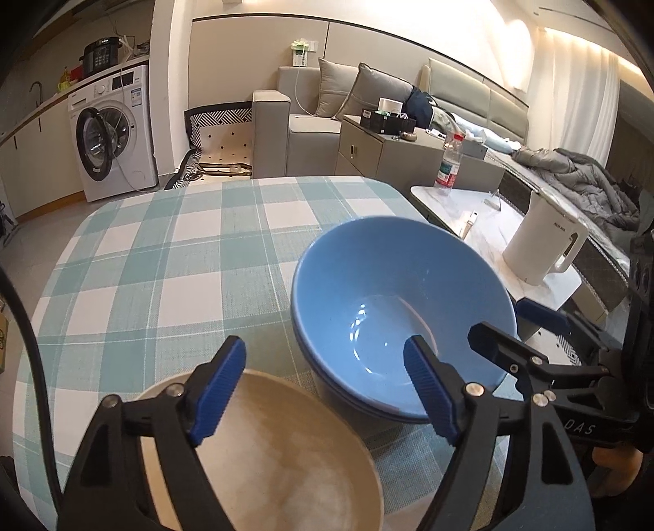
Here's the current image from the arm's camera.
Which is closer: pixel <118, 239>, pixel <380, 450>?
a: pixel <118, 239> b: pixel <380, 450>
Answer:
b
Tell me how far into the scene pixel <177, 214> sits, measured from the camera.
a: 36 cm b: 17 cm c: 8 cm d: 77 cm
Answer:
a
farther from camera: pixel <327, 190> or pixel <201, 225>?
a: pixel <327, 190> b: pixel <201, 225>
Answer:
a
